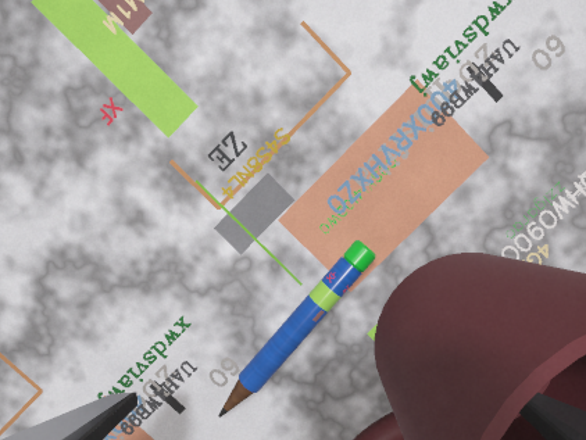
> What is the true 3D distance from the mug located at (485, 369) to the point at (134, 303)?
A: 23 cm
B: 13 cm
B
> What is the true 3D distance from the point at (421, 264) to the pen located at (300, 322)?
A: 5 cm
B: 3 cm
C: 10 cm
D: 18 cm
A
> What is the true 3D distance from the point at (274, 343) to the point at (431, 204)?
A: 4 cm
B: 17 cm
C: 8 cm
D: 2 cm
C
